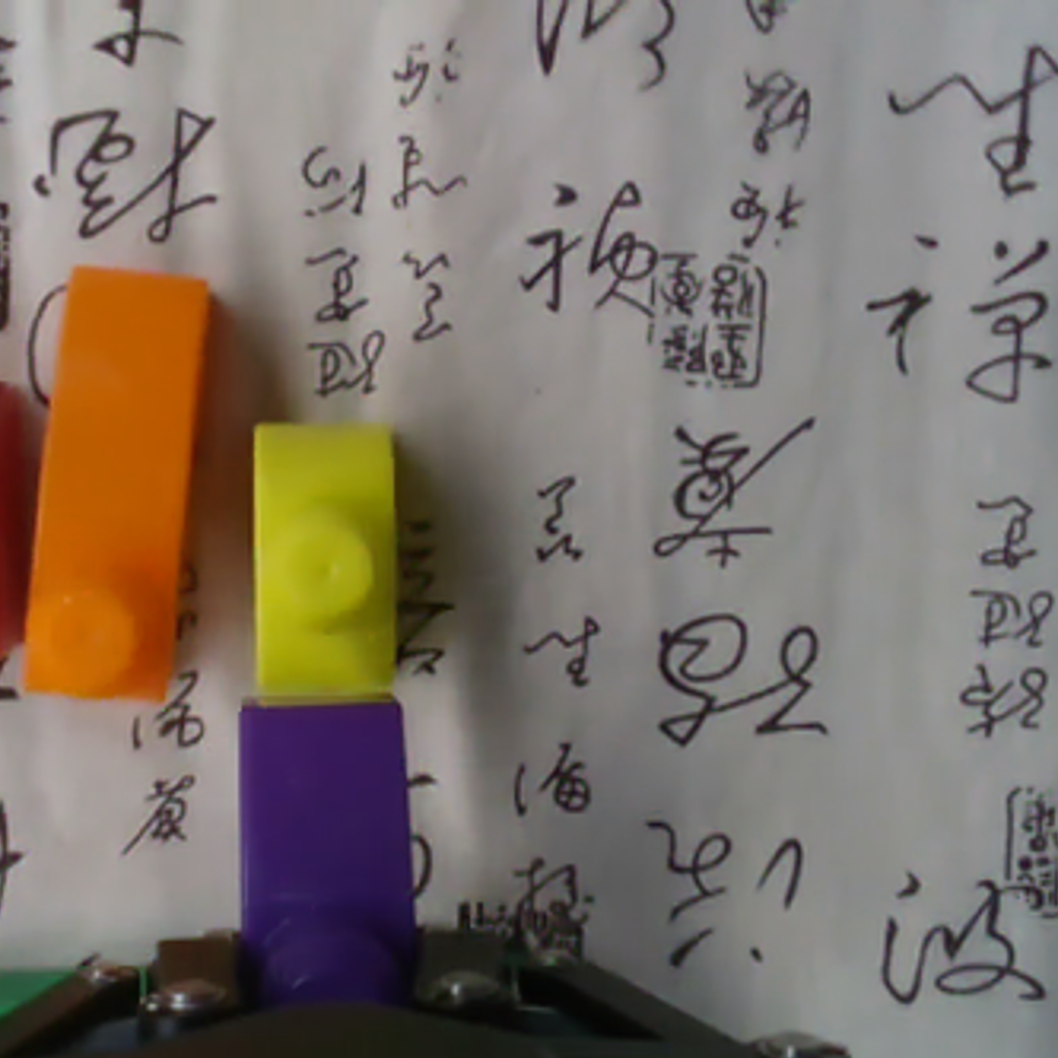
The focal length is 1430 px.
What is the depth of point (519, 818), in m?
0.346
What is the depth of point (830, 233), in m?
0.344
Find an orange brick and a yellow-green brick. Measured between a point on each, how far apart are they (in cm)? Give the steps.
Orange brick: pixel (135, 322), depth ≈ 31.2 cm
Yellow-green brick: pixel (325, 538), depth ≈ 28.7 cm
Gap across the image ≈ 6.3 cm
Depth gap = 31.2 - 28.7 = 2.5 cm
Straight-line distance = √(gap across the image² + depth gap²) = √(6.3² + 2.5²) = 6.8 cm
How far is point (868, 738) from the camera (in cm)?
35.1
